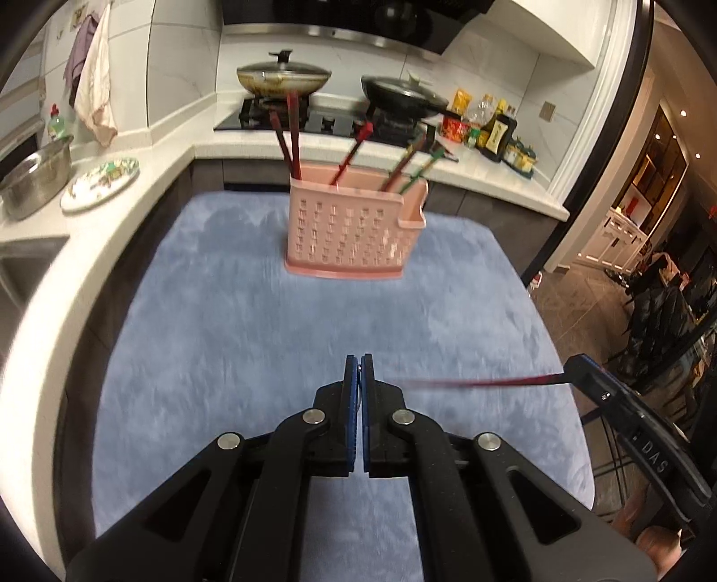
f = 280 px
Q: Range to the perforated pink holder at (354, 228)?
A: 345 mm
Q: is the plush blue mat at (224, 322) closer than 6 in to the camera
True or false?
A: false
